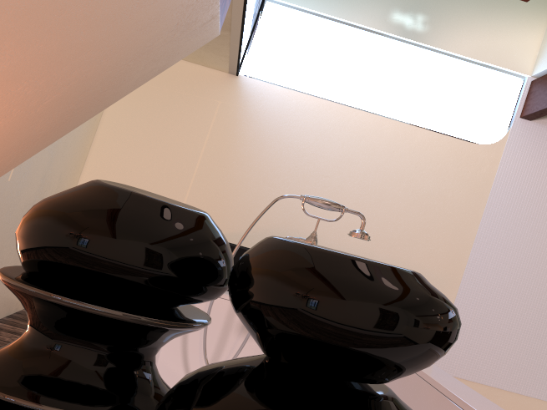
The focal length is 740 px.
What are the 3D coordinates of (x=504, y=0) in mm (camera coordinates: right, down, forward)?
(1716, -1517, 5470)

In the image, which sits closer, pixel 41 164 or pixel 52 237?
pixel 52 237

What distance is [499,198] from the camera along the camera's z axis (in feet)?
17.6

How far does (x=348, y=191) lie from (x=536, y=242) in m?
1.44

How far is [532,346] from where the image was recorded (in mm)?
5366

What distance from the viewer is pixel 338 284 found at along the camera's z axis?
1.07ft

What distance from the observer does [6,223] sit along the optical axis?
3.78 meters

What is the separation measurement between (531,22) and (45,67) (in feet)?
14.5

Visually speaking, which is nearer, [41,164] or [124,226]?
[124,226]

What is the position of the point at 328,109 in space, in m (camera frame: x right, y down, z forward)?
(0.40, -0.68, 5.31)

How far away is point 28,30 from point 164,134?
3542 millimetres

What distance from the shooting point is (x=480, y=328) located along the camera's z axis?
17.5ft

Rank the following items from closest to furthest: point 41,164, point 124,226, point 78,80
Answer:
point 124,226 < point 78,80 < point 41,164

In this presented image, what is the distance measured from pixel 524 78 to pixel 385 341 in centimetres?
553

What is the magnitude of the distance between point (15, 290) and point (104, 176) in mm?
4908

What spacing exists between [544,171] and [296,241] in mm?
5420

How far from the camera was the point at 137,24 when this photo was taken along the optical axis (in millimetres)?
2120

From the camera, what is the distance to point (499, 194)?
537 centimetres

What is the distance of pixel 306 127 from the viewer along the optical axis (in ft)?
17.4

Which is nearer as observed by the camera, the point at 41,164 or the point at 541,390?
the point at 41,164

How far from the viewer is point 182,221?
0.40m

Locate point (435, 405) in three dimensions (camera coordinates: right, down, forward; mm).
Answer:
(344, 426, 1559)

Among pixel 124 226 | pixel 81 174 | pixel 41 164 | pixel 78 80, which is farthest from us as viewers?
pixel 81 174
